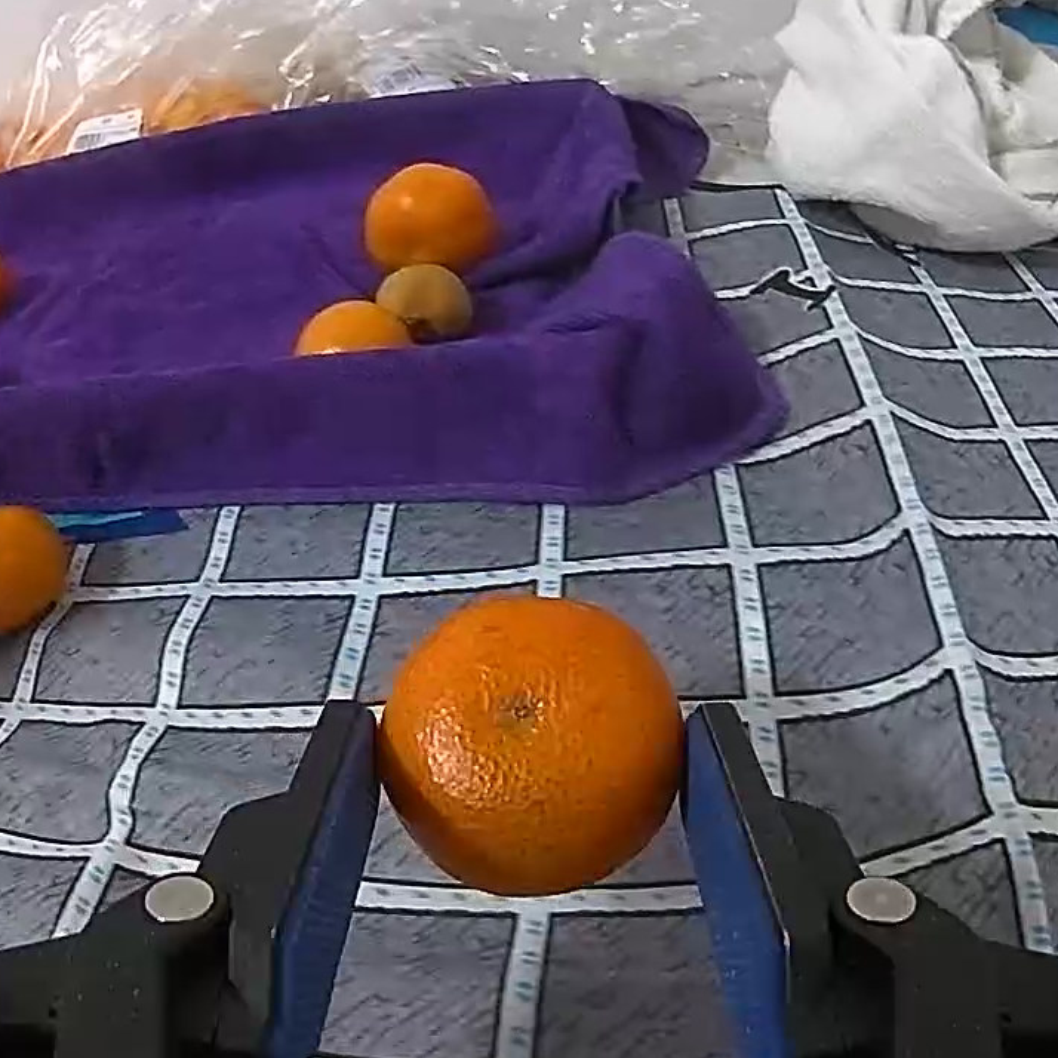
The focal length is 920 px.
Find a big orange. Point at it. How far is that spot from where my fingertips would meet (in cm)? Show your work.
Where the fingertips would meet: at (537, 747), depth ≈ 12.9 cm
Big orange: at (531, 732), depth ≈ 10.7 cm
Ahead = object depth − fingertip depth = 10.7 − 12.9 = -2.2 cm
Right of the fingertips ≈ -0.1 cm
Down from the fingertips ≈ -0.8 cm
Total distance = √(ahead² + right² + down²) = √((-2.2)² + (-0.1)² + (-0.8)²) = 2.3 cm
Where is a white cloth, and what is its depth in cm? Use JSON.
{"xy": [910, 104], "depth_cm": 26.4}
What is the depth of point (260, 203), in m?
0.373
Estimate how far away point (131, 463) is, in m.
0.230
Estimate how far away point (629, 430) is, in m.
0.218
